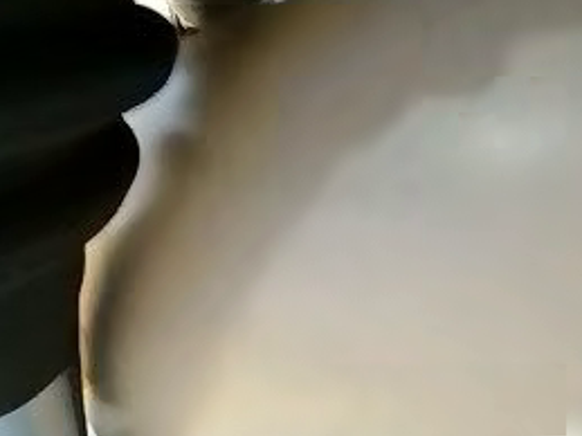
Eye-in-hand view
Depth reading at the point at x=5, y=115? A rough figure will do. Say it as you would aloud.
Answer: seven centimetres
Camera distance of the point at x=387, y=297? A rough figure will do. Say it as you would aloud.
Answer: eight centimetres
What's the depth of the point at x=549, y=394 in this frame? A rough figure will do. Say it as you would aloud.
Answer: seven centimetres
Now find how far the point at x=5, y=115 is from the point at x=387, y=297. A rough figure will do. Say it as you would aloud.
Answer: four centimetres
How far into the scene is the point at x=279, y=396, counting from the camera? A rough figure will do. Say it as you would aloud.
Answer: nine centimetres
